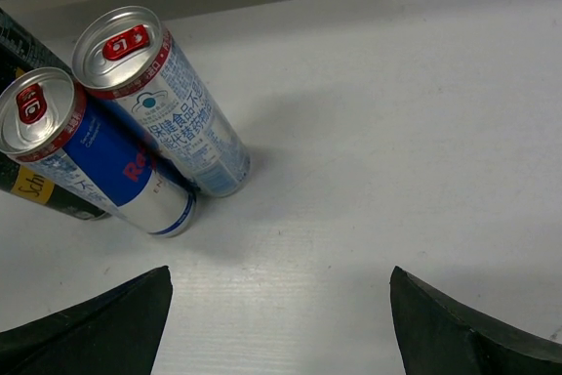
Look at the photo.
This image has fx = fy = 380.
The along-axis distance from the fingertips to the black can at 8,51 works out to 0.156 meters.
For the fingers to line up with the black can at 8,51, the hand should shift 0.174 meters to the left.
